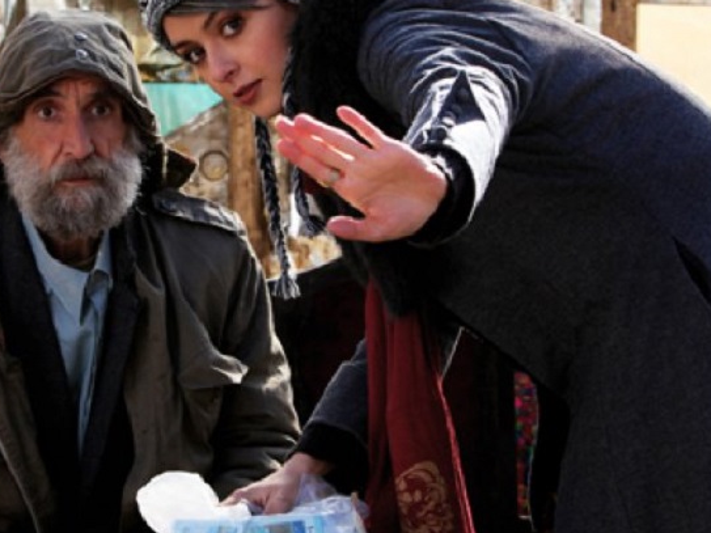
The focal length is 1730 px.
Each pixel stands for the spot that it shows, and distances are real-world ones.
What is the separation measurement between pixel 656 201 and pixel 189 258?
5.80ft

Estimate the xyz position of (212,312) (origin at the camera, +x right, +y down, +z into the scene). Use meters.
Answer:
(-0.31, 0.10, 3.70)

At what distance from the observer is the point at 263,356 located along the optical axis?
12.2ft

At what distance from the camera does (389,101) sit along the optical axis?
2.11 metres

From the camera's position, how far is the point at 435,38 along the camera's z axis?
6.75 ft

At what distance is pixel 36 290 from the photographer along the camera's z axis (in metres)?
3.55

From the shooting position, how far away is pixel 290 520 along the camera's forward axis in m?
2.37

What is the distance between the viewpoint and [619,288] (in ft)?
6.99

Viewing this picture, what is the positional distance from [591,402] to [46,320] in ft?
5.45

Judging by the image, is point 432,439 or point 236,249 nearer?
point 432,439

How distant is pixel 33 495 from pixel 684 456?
63.9 inches

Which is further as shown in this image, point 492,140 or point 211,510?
point 211,510

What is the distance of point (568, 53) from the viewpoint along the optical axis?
2166 mm

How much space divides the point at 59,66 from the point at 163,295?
20.4 inches

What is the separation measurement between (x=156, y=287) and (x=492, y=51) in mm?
1655

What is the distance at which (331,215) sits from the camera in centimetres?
240

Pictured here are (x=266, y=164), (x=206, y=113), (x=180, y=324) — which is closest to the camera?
(x=266, y=164)

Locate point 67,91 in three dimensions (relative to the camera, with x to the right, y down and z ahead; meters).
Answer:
(-0.61, -0.37, 3.67)

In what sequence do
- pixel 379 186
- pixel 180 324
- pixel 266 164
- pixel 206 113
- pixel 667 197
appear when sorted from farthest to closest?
pixel 206 113
pixel 180 324
pixel 266 164
pixel 667 197
pixel 379 186

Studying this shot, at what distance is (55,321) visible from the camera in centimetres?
361

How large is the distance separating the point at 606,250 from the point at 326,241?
5038 mm

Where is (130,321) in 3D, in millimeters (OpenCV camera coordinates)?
(-461, 113, 3538)

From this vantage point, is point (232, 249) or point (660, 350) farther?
point (232, 249)
